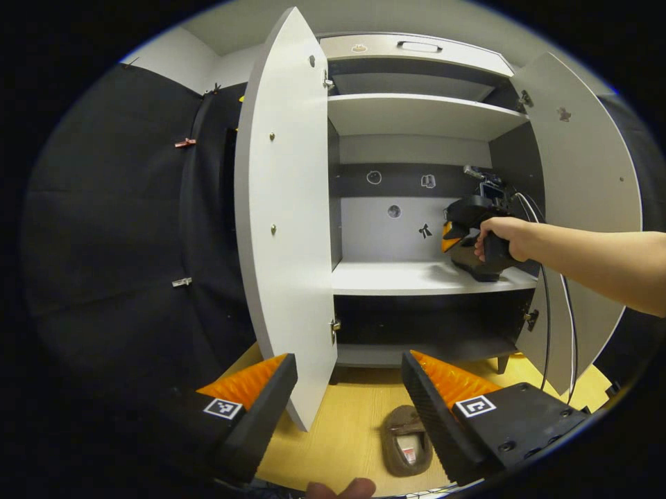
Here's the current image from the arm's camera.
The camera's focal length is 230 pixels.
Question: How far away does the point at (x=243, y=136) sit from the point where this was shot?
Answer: 15.0 centimetres

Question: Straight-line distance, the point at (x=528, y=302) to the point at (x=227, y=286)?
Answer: 111.8 centimetres

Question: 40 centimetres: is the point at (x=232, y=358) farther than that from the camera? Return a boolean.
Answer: true

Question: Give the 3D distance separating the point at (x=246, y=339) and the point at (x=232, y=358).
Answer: 17.5 centimetres

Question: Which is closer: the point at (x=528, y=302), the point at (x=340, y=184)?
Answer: the point at (x=528, y=302)

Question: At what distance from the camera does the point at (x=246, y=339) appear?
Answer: 99.7 centimetres

